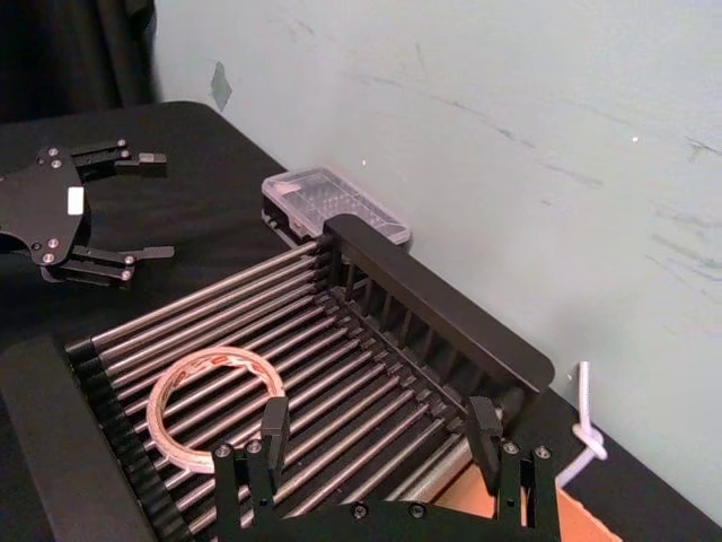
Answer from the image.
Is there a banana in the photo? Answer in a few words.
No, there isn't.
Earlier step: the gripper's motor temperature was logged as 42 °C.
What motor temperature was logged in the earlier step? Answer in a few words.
42 °C
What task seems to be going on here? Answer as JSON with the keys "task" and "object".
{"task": "handling a ring on a rack of metal bars, probably picking it up or placing it", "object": "pale ring that looks like a roll of tape"}
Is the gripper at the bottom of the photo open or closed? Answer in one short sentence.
The gripper is open.
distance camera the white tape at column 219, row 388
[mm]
approx. 334 mm
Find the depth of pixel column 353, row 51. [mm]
approx. 438 mm
